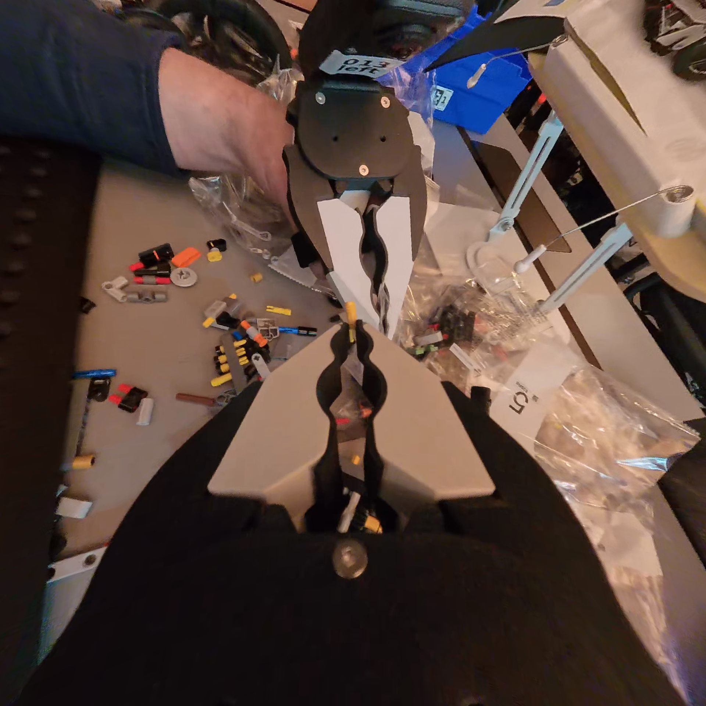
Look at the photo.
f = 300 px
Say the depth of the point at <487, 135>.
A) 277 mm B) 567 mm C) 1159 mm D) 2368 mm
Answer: B) 567 mm
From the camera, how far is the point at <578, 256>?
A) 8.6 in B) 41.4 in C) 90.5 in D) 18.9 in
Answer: D) 18.9 in
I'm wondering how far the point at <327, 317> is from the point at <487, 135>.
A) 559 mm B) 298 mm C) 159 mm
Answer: A) 559 mm
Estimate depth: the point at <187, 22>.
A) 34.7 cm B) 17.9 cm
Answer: A) 34.7 cm
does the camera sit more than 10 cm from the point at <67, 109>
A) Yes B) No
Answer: A) Yes
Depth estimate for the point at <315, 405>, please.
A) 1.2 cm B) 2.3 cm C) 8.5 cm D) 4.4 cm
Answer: C) 8.5 cm
